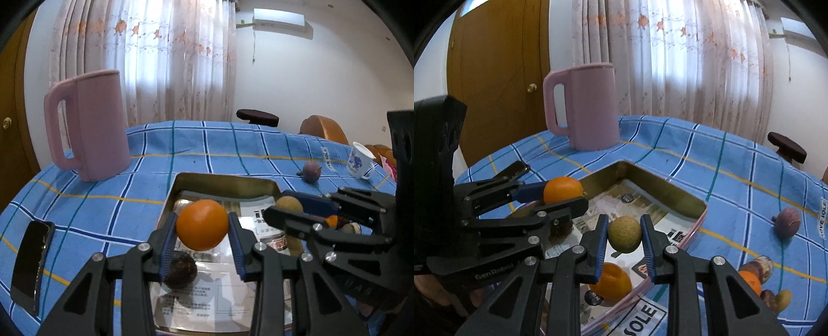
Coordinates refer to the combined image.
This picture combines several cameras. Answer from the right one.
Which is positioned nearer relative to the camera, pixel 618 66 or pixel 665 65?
pixel 618 66

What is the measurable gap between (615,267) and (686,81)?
4.100 ft

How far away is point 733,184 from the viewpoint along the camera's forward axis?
0.800 ft

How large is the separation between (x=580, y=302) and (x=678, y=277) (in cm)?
11.6

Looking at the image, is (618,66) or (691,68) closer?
(618,66)

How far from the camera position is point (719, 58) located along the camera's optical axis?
0.860 m

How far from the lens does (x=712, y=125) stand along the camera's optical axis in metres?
1.154

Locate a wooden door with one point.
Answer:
[499,85]

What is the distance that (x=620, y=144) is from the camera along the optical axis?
15.93 inches

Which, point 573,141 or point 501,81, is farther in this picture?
point 501,81

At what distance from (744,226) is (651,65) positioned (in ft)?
3.407

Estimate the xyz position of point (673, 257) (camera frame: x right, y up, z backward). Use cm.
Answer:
(2.5, -4.0, -7.0)

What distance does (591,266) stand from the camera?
7.0 cm

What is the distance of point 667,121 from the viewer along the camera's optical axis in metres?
0.380

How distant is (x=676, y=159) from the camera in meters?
0.321

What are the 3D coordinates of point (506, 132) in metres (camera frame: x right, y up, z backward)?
(-0.744, 0.292, -0.787)

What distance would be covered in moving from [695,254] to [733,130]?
1744 mm

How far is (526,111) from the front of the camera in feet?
2.674
